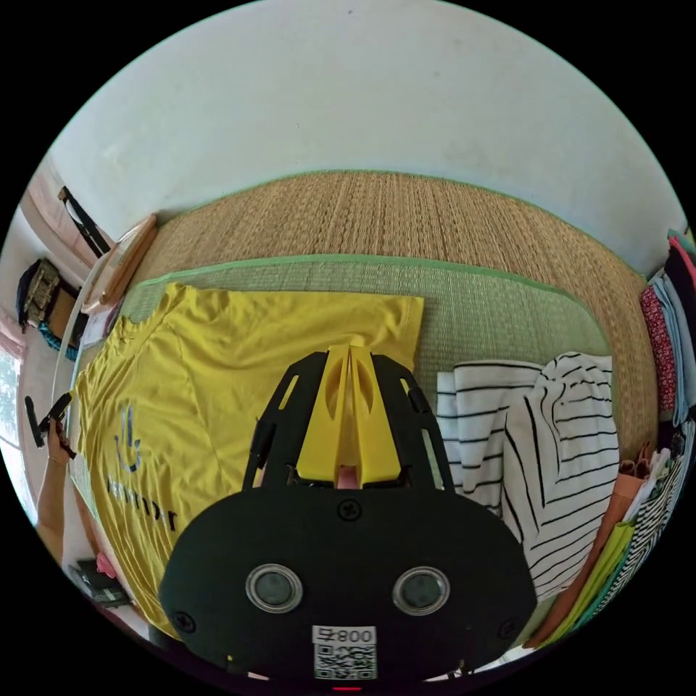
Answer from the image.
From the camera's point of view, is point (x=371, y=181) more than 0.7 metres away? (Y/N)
N.
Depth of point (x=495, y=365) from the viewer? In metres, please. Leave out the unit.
0.163
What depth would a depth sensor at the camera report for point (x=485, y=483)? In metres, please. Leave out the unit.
0.130
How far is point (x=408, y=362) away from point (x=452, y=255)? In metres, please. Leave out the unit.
0.169
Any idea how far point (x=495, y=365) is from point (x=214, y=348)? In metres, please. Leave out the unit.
0.314
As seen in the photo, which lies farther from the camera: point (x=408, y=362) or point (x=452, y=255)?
point (x=452, y=255)
